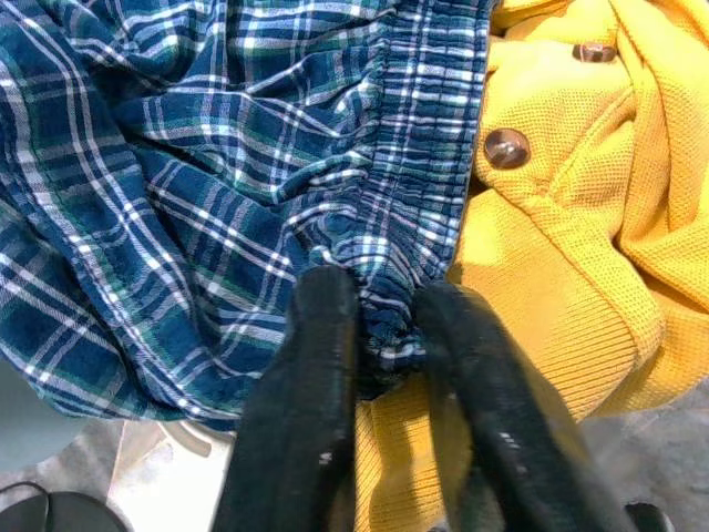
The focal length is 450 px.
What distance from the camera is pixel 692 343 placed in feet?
0.314

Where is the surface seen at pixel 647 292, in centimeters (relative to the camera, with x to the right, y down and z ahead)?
(6.1, 0.6, 9.5)

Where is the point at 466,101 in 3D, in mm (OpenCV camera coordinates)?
(28, -43, 117)

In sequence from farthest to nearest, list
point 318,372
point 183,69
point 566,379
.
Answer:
1. point 183,69
2. point 566,379
3. point 318,372

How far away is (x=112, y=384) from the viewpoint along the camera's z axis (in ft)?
0.356

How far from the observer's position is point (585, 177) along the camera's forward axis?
0.355 feet

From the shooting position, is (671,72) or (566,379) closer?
(566,379)

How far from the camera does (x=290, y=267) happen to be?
0.116 metres

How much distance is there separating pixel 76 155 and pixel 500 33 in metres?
0.125

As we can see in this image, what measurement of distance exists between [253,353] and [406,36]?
93 mm

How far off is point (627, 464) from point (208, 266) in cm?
68.3

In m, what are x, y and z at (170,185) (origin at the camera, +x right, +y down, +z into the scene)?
(-0.053, -0.022, 0.124)

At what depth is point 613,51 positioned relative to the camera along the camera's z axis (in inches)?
4.73

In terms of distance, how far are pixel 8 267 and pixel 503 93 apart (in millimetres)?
131

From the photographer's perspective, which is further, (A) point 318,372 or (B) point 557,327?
(B) point 557,327

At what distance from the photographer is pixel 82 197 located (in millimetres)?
120

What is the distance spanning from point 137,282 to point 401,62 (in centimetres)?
8.9

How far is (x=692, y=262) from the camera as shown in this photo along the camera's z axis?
99 mm

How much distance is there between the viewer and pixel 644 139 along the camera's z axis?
0.366 ft

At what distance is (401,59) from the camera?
0.120 metres

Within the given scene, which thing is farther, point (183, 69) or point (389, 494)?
point (183, 69)

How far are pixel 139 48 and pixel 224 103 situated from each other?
0.039 metres

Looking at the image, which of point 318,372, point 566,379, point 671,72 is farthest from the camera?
point 671,72
